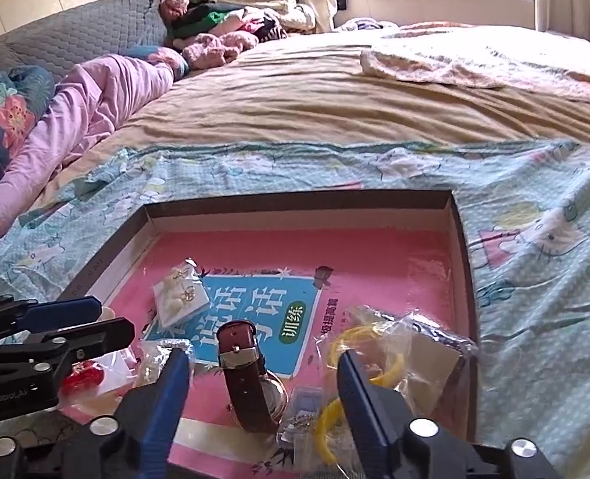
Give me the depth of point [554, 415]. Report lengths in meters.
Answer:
0.139
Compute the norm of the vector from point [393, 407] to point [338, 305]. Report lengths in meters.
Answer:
0.153
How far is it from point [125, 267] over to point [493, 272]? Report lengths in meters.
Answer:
0.325
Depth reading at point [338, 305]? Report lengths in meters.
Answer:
0.237
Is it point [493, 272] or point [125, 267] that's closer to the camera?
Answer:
point [493, 272]
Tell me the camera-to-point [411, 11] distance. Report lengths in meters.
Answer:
2.155
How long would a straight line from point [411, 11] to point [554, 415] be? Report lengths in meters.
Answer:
2.800
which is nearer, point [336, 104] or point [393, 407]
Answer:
point [393, 407]
